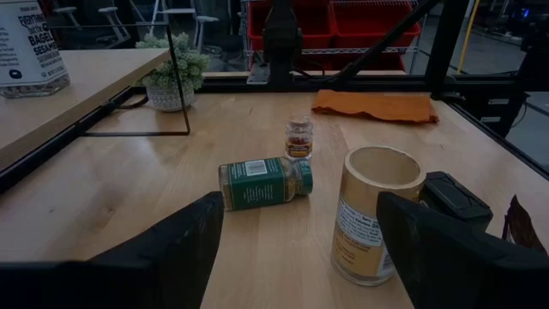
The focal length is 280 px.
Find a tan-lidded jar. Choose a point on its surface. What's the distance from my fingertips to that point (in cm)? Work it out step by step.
Where the fingertips would meet: at (302, 205), depth ≈ 11.0 cm
Tan-lidded jar: at (382, 168), depth ≈ 22.6 cm
Ahead = object depth - fingertip depth = 22.6 - 11.0 = 11.6 cm
Right of the fingertips ≈ 7.6 cm
Down from the fingertips ≈ -1.0 cm
Straight-line distance = √(ahead² + right² + down²) = √(11.6² + 7.6² + (-1.0)²) = 13.9 cm
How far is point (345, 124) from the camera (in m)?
0.51
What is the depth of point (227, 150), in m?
0.44
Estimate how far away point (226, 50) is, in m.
2.96
